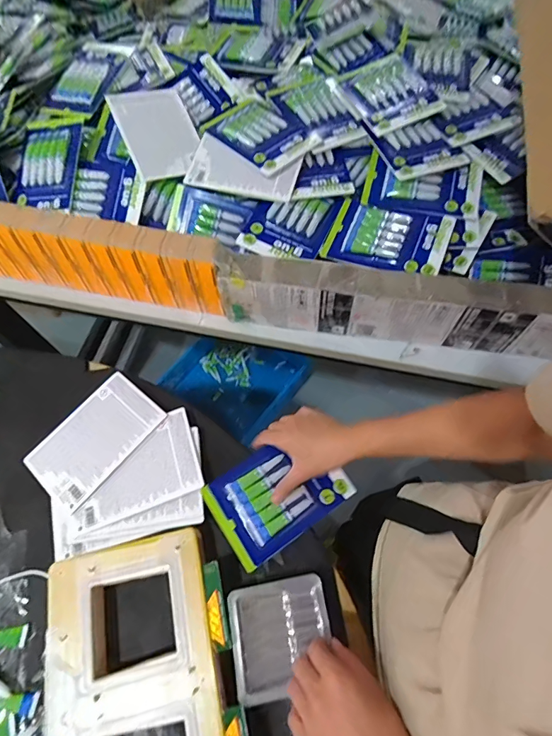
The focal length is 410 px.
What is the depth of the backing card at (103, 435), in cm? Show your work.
Opposite edges: (44, 490), (143, 392)
Real size ≈ 19.0 cm
Size in pixels = √((143 - 44)² + (490 - 392)²) = 139 px
Distance from the camera = focal length × real size / size in pixels = 410 × 19.0 / 139 = 56.0 cm
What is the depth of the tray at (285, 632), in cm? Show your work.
Opposite edges: (276, 580), (276, 702)
Real size ≈ 13.0 cm
Size in pixels = 702 - 580 = 122 px
Distance from the camera = focal length × real size / size in pixels = 410 × 13.0 / 122 = 43.7 cm
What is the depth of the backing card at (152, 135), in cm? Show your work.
Opposite edges: (139, 90), (178, 178)
Real size ≈ 15.2 cm
Size in pixels = √((178 - 139)² + (178 - 90)²) = 96 px
Distance from the camera = focal length × real size / size in pixels = 410 × 15.2 / 96 = 64.9 cm
